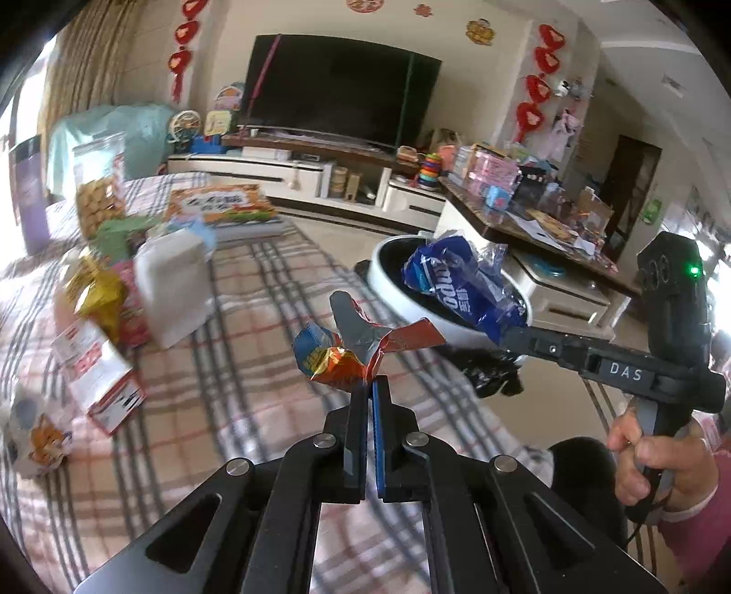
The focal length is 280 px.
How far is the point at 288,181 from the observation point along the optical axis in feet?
4.902

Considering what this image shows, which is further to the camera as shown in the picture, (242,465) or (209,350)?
(209,350)

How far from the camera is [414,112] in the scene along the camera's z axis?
135.5cm

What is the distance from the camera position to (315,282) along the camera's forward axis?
0.275 m

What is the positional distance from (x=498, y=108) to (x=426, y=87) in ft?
1.888

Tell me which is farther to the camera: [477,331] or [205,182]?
[205,182]

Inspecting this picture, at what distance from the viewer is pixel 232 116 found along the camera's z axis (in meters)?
1.340

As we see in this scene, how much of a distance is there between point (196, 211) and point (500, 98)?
205.8 cm

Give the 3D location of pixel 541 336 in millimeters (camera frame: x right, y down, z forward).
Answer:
(122, 17, 174)

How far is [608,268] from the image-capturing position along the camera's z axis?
1065 mm

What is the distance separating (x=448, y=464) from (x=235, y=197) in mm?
433

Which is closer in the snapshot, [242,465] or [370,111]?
[242,465]

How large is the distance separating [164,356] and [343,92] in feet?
5.713

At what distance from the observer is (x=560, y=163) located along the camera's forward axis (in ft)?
5.043

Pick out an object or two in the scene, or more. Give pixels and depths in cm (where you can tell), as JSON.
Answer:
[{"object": "cartoon-printed wrapper", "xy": [39, 439]}, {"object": "red-and-white box", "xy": [98, 370]}, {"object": "white carton", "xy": [172, 286], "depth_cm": 14.6}, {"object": "checked tablecloth", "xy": [256, 366], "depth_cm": 19.3}, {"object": "crumpled orange snack wrapper", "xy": [361, 350], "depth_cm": 13.5}, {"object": "yellow packet", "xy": [98, 293]}]

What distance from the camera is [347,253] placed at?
138.9 centimetres

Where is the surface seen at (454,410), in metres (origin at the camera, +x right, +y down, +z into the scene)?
(0.064, 0.073, 0.199)

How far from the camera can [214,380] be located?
0.173 metres
